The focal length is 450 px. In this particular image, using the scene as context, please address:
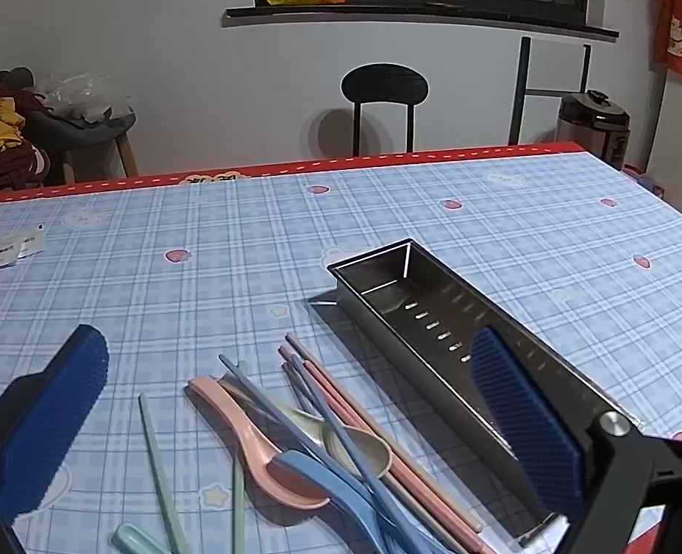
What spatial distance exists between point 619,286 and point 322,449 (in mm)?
378

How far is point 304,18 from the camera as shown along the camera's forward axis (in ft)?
3.850

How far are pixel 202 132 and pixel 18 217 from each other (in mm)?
860

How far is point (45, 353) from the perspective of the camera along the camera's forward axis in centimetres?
34.0

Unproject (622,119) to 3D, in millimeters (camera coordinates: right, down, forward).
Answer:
(954, -472, 1234)

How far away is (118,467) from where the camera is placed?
0.879 feet

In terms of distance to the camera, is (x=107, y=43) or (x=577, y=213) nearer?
(x=577, y=213)

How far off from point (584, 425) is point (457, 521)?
0.215 meters

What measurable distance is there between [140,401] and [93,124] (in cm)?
90.8

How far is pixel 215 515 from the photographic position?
0.252 metres

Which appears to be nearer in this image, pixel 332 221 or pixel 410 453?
pixel 410 453

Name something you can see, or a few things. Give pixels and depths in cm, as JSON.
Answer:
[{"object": "beige spoon", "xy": [373, 455], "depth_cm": 27.8}, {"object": "pink spoon", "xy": [254, 449], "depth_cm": 28.1}, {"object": "long perforated steel tray", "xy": [446, 342], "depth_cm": 38.6}, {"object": "blue spoon", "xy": [350, 497], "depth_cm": 24.9}]

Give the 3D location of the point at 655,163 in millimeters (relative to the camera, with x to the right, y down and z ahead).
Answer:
(1479, -446, 1690)

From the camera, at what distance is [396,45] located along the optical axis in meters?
1.294

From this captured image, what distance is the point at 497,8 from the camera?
138.9cm

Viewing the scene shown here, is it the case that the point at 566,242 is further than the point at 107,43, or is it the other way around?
the point at 107,43

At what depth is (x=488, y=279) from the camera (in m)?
0.459

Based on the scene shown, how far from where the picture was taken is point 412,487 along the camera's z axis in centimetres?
26.9
